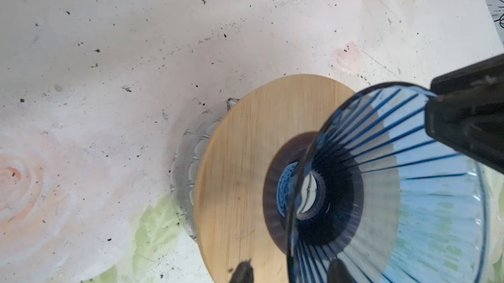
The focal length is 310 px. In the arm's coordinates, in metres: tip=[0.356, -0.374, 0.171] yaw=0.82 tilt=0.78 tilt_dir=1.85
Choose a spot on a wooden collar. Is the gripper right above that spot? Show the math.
Wooden collar: pixel (239, 202)
Where the gripper would land: (289, 282)
Gap right in the image ~ -0.001 m
Gap up in the image ~ 0.018 m
Image right, in the arm's axes = (cos(yaw), sin(yaw)) = (cos(0.82), sin(0.82)) = (0.682, 0.731)
Image up, in the arm's axes = (-sin(yaw), cos(yaw)) = (-0.731, 0.682)
Move = gap right * image right + gap up * image up = -0.001 * (0.682, 0.731) + 0.018 * (-0.731, 0.682) = (-0.014, 0.012) m
Target = tip + move = (0.356, -0.374) + (-0.014, 0.012) = (0.342, -0.362) m
Distance to move = sqrt((-0.014)**2 + 0.012**2) = 0.018 m
Lined up (within 0.02 m)? 0.018 < 0.02, so yes
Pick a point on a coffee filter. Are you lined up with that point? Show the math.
Coffee filter: pixel (381, 174)
Where the gripper would land: (289, 282)
Gap right in the image ~ 0.068 m
Gap up in the image ~ 0.029 m
Image right, in the arm's axes = (cos(yaw), sin(yaw)) = (cos(0.82), sin(0.82)) = (0.682, 0.731)
Image up, in the arm's axes = (-sin(yaw), cos(yaw)) = (-0.731, 0.682)
Move = gap right * image right + gap up * image up = 0.068 * (0.682, 0.731) + 0.029 * (-0.731, 0.682) = (0.025, 0.069) m
Target = tip + move = (0.356, -0.374) + (0.025, 0.069) = (0.381, -0.305) m
Distance to move = sqrt(0.025**2 + 0.069**2) = 0.073 m
Lined up (within 0.02 m)? 0.073 >= 0.02, so no
